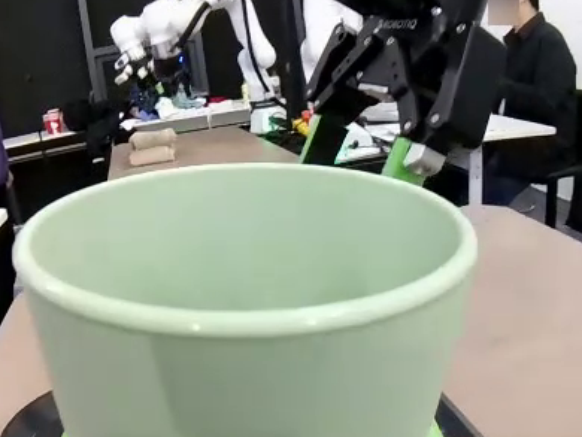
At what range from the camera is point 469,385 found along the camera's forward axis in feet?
1.064

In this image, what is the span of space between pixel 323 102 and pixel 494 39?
0.128m

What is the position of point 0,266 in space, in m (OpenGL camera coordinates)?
(-1.071, -0.167, -1.798)

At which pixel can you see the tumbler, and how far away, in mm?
(243, 331), 60 mm

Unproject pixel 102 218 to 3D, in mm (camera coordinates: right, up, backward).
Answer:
(-41, 0, -112)

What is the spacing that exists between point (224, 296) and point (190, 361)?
0.074m

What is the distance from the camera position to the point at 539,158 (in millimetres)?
2263

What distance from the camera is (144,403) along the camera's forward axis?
0.066 m

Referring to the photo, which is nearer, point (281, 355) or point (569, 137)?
point (281, 355)

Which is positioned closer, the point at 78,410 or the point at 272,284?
the point at 78,410

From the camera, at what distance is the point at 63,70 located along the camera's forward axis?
4.123 metres

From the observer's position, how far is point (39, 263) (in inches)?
3.44

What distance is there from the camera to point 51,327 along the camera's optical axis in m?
0.069

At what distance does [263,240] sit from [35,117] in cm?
462.6

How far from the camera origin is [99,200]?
0.364 ft

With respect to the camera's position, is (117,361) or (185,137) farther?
(185,137)

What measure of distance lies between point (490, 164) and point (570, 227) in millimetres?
1185

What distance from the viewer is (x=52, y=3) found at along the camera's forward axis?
3958 millimetres
